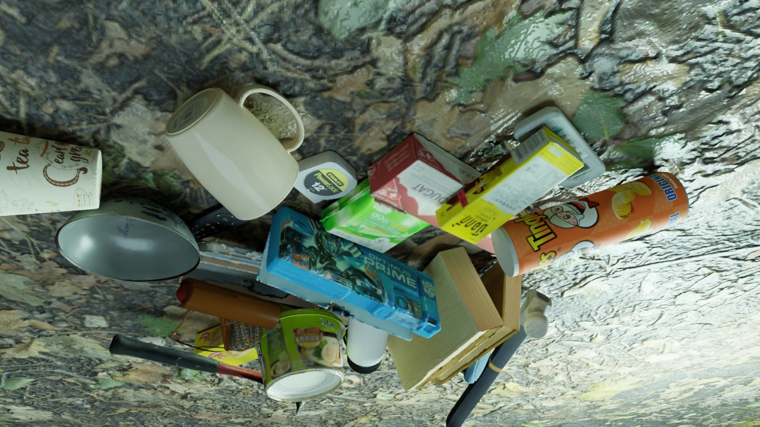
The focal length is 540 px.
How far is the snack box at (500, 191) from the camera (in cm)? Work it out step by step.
Edge pixels: (447, 231), (567, 143)
Physical size parallel to the image plane ≈ 15.6 cm
Size in the image = √((567 - 447)² + (231 - 143)²) = 149 px
Depth = focal length × physical size / size in the image = 540 × 15.6 / 149 = 56.5 cm
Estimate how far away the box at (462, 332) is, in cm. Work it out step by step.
Edge pixels: (470, 258), (403, 387)
Physical size parallel to the image plane ≈ 22.0 cm
Size in the image = √((470 - 403)² + (387 - 258)²) = 145 px
Depth = focal length × physical size / size in the image = 540 × 22.0 / 145 = 81.9 cm
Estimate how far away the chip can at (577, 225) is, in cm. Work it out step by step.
Edge pixels: (495, 253), (686, 192)
Physical size parallel to the image plane ≈ 22.9 cm
Size in the image = √((686 - 495)² + (253 - 192)²) = 201 px
Depth = focal length × physical size / size in the image = 540 × 22.9 / 201 = 61.5 cm
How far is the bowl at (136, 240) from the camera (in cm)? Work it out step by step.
Edge pixels: (55, 241), (196, 241)
Physical size parallel to the image plane ≈ 16.2 cm
Size in the image = 196 - 55 = 141 px
Depth = focal length × physical size / size in the image = 540 × 16.2 / 141 = 62.0 cm
